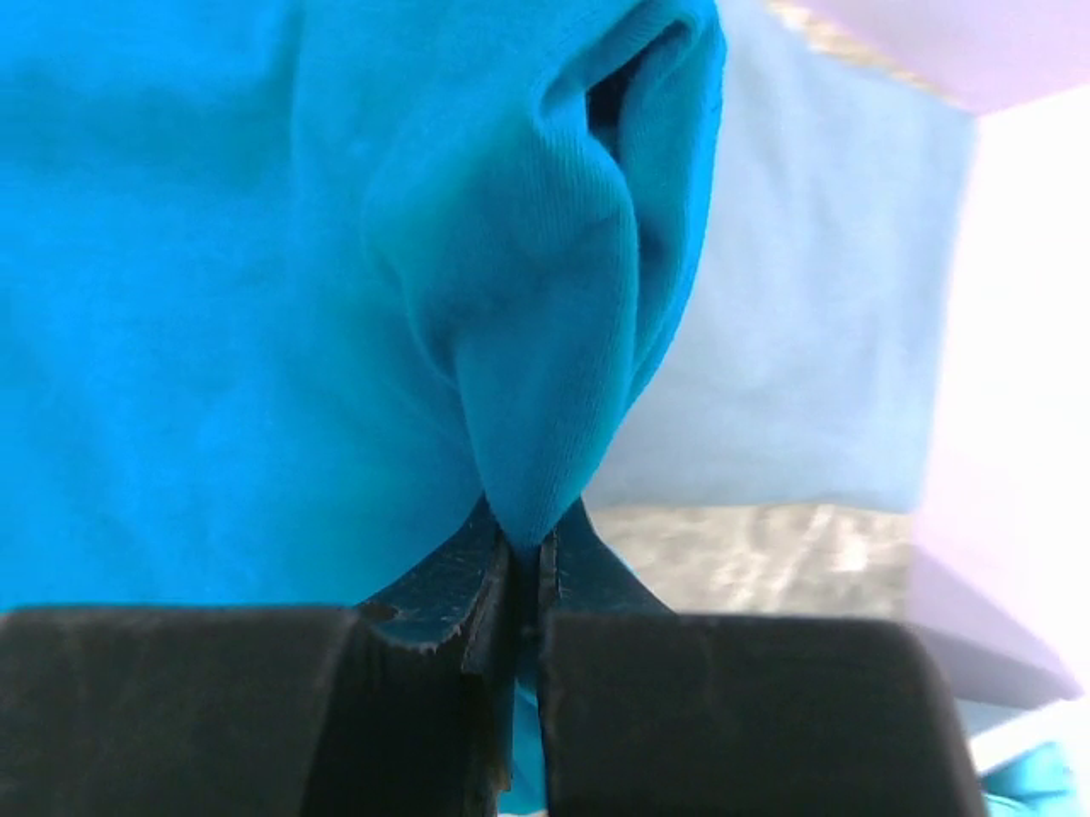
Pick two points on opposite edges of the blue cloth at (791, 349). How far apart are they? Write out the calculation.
Physical size ~ 22.5 cm
Edges: (750, 503), (866, 70)
Size in pixels = sqrt((866 - 750)**2 + (503 - 70)**2) = 448 px
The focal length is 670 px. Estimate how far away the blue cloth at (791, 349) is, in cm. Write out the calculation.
Depth = focal length * physical size / size in pixels = 670 * 22.5 / 448 = 33.6 cm
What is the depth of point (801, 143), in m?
0.309
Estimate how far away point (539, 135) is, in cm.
10.3
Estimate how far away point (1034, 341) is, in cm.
42.8
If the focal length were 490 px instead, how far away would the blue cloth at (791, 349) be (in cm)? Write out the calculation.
Depth = focal length * physical size / size in pixels = 490 * 22.5 / 448 = 24.6 cm
